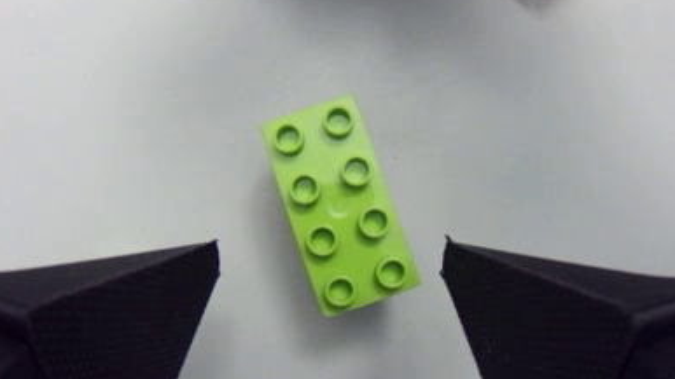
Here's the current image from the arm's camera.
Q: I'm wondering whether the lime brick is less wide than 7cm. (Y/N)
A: Y
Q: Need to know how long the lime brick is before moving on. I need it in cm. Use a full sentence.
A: From one end to the other, the lime brick is roughly 6cm.
